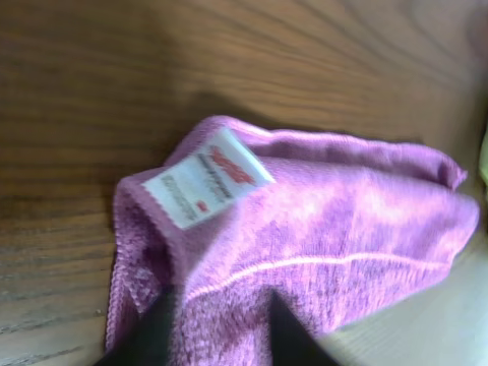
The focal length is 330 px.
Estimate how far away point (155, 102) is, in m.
0.136
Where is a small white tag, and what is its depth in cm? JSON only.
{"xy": [222, 172], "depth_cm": 10.4}
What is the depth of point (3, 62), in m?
0.103
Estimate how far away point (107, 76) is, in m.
0.123
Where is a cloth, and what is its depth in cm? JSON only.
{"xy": [347, 235], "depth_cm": 20.5}
